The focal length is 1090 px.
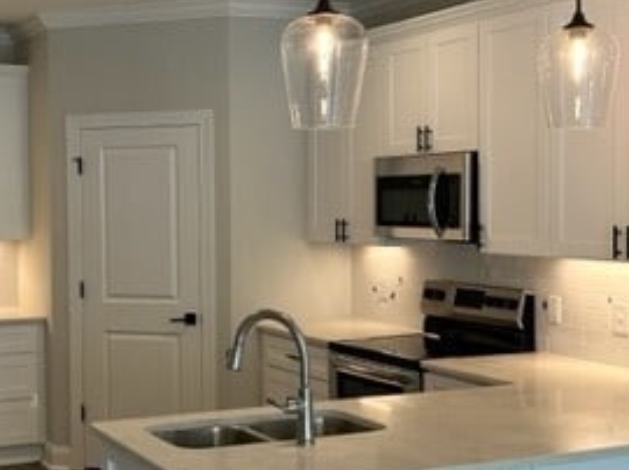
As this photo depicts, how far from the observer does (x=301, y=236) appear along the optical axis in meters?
6.01

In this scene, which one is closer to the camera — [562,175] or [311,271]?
[562,175]

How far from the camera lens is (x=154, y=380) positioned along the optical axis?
19.5 ft

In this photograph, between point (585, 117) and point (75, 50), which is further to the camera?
point (75, 50)

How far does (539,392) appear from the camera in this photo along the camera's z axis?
3.95m

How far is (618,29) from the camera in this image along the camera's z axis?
4.03m

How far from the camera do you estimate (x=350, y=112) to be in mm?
2929

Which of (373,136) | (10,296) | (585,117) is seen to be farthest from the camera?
(10,296)

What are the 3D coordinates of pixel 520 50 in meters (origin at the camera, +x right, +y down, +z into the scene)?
(0.81, -0.74, 4.48)

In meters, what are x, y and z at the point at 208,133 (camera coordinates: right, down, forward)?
(-0.57, -0.55, 5.85)

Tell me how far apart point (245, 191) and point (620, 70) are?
2356 millimetres

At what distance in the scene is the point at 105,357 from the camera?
19.7 ft

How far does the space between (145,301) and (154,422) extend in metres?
2.70

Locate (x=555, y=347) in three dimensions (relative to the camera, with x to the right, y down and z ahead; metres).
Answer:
(1.01, 0.48, 4.81)

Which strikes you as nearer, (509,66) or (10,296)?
(509,66)

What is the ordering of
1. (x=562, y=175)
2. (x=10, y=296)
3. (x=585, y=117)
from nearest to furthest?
1. (x=585, y=117)
2. (x=562, y=175)
3. (x=10, y=296)

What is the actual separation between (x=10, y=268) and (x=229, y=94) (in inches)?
75.3

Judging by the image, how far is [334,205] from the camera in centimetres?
577

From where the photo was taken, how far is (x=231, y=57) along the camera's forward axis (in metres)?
5.80

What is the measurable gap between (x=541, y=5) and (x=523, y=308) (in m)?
1.32

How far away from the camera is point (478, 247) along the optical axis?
509 centimetres

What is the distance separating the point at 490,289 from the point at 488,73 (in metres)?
1.01

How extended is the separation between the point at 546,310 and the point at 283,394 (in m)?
1.49
